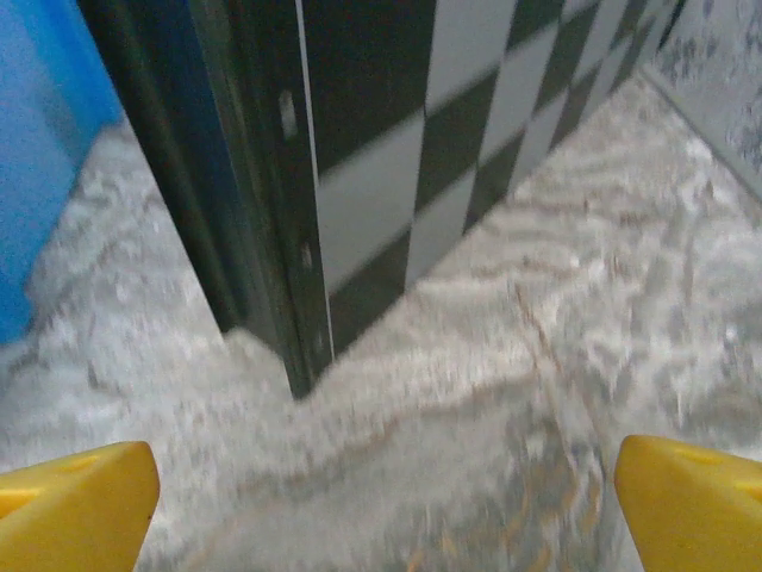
[request] How far must the arm move sideways so the gripper is aligned with the tray located at 42,144?
a: left by 14 centimeters
b: right by 14 centimeters
[reply] a
[request] depth from camera for the tray located at 42,144
a: 6 centimeters
b: 10 centimeters
c: 3 centimeters
d: 19 centimeters
[reply] d
[request] wrist camera: gripper needs up or down to point at the tray located at 42,144?
a: up
b: down
[reply] a
